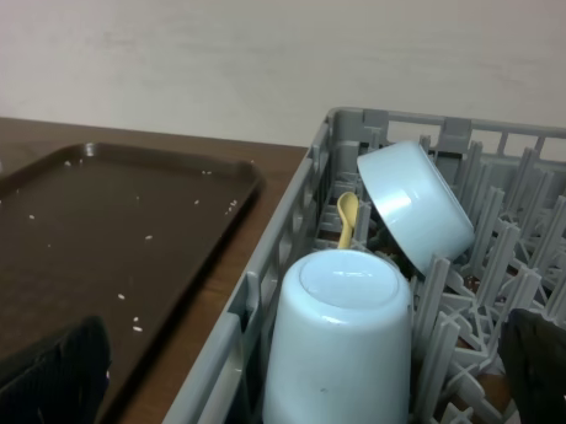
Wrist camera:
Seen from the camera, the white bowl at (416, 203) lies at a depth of 11 in.
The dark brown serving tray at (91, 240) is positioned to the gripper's left.
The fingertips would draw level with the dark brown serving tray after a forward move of 11 in.
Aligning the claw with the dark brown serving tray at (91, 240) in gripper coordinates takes 8 in left and 5 in down.
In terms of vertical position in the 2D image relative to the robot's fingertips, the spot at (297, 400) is further down.
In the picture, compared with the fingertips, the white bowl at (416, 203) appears higher.
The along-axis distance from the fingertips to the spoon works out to 12 in.
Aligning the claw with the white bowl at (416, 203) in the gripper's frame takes 3 in right and 2 in down.
